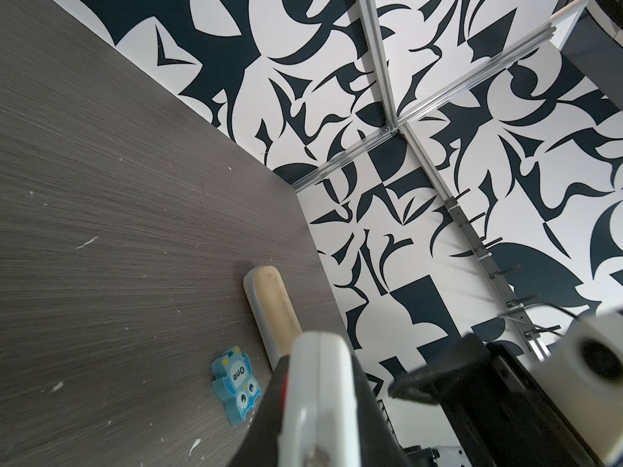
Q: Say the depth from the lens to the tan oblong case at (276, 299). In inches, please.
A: The tan oblong case at (276, 299) sits about 17.1 in away.
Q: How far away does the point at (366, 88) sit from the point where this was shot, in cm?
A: Around 73.3 cm.
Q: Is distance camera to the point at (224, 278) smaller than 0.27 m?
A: No
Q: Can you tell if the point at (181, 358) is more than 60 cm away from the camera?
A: No
